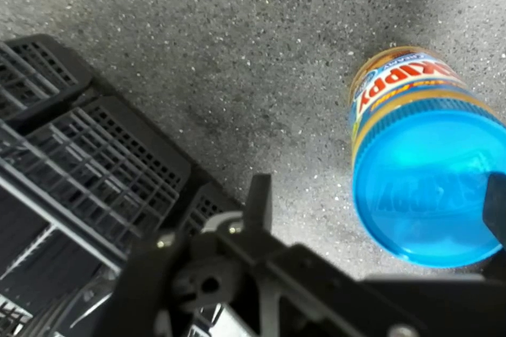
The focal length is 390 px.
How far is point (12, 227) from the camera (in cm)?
25.0
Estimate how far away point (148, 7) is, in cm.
26.6
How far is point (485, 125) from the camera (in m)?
0.14
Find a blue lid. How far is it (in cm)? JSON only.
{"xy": [431, 154], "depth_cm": 15.4}
